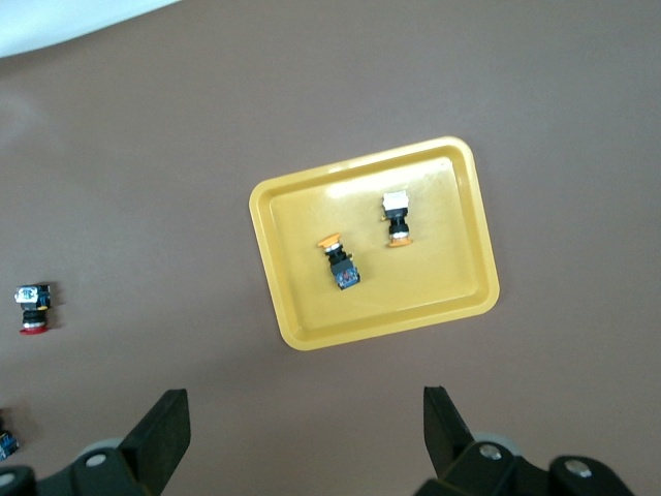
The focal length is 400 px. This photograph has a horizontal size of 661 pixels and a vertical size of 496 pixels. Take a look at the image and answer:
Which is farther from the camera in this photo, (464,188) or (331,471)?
(331,471)

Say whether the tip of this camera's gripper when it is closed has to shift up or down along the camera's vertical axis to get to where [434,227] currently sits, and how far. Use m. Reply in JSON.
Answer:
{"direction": "up", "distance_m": 0.093}

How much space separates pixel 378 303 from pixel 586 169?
1.191 feet

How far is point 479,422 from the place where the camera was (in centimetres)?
62.6

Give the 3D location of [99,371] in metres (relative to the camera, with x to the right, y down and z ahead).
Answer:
(-0.391, 0.204, 0.664)

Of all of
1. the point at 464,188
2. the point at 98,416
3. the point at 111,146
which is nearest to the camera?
the point at 464,188

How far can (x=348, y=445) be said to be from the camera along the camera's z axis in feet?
2.117

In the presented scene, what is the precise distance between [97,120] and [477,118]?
1.919 ft

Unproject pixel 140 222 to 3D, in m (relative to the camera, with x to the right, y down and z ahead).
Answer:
(-0.306, -0.043, 0.635)

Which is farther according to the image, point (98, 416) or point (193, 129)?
point (98, 416)

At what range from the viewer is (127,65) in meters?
0.613

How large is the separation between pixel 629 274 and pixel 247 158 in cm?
60.0

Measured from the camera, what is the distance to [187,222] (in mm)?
630

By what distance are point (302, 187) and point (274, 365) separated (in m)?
0.286

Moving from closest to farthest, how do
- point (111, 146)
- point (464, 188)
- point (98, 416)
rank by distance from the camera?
point (464, 188)
point (111, 146)
point (98, 416)

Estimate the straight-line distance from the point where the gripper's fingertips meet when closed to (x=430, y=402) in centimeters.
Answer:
5.1

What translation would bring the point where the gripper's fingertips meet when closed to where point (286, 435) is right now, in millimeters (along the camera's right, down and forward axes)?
(-65, 244, 487)

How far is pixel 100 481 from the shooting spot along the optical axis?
95mm

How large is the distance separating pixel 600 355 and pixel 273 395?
0.512m

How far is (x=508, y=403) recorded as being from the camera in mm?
620

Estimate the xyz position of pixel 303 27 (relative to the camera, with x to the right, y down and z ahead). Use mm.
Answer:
(-44, -330, 589)

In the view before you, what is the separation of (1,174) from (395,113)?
0.638 meters

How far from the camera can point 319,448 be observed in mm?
649

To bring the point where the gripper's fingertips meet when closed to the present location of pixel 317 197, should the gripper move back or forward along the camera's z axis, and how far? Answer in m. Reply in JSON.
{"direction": "forward", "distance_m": 0.448}

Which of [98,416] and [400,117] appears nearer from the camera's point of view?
[400,117]

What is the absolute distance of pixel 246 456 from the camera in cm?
66.0

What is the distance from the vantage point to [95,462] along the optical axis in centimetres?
10.2
